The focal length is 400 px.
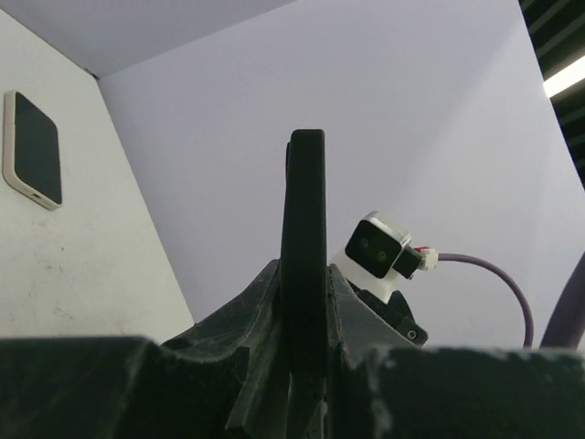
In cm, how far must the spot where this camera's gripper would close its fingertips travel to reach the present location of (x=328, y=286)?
3.7

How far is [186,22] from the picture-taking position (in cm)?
80.7

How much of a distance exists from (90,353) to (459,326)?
920 mm

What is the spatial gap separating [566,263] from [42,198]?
37.99 inches

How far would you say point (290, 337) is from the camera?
0.103 m

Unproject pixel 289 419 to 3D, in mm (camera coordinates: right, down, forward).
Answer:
(-1, 53, 103)

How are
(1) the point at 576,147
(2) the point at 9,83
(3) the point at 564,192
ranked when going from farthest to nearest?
(1) the point at 576,147, (3) the point at 564,192, (2) the point at 9,83

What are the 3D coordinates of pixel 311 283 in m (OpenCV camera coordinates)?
(0.005, 0.017, 0.104)

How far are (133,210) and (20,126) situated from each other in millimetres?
260

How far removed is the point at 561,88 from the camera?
1850mm

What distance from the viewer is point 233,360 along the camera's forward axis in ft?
0.192

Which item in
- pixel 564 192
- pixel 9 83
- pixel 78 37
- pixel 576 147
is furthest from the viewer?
pixel 576 147

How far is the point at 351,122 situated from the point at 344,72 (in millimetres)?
112

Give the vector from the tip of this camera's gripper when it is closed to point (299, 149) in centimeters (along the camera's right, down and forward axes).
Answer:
(-0.3, -4.1, -2.4)

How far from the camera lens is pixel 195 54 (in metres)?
0.877

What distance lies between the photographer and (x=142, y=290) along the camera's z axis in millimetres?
630

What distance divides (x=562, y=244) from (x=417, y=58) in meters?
0.523

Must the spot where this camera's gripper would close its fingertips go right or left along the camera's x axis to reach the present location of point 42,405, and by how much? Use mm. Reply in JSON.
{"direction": "left", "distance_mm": 25}

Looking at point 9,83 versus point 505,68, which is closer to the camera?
point 9,83

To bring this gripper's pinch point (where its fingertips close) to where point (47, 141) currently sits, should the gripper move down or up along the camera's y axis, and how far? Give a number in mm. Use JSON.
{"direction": "up", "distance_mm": 119}

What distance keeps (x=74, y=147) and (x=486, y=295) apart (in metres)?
0.839

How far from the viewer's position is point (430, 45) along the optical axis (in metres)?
0.859

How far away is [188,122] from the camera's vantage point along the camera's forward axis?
0.863m

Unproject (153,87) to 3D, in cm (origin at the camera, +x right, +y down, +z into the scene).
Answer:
(-29.8, -28.4, 87.5)

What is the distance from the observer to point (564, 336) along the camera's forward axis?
3.42 inches

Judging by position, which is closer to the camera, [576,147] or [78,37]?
[78,37]

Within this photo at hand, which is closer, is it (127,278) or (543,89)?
(127,278)
